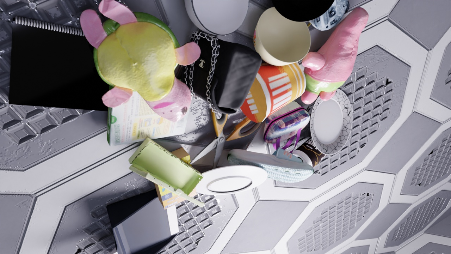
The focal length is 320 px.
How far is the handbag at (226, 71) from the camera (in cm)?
58.1
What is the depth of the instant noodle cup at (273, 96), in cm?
71.5
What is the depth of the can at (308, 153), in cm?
95.5
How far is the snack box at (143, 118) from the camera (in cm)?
65.6
